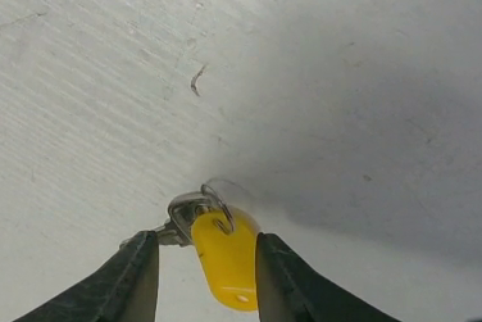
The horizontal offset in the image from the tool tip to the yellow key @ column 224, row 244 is 0.6 cm to the right.
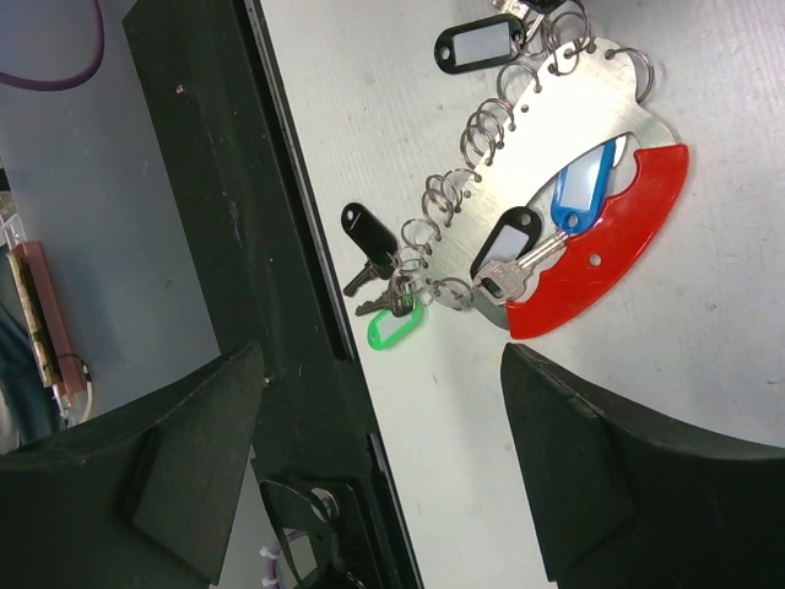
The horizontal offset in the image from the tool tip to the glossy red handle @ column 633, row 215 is 10.9 cm to the right.
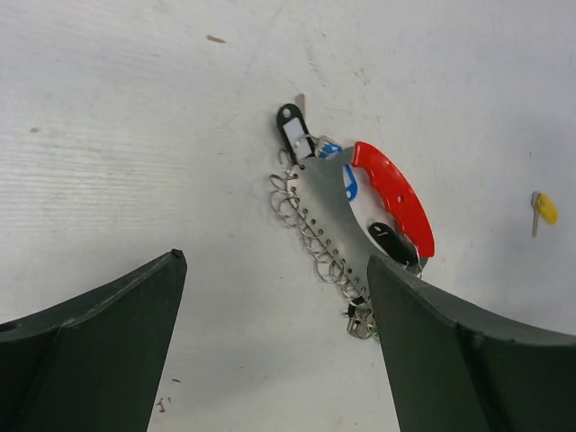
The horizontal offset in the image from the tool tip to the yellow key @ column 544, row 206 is 30.8 cm to the right.
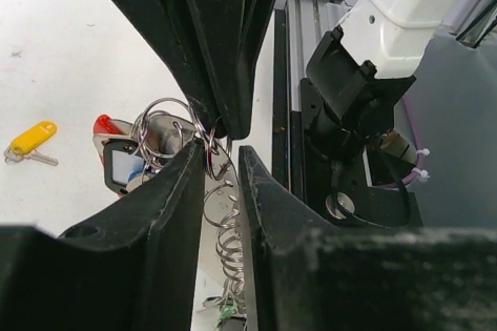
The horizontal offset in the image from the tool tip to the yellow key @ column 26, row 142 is 20.4 cm to the left.
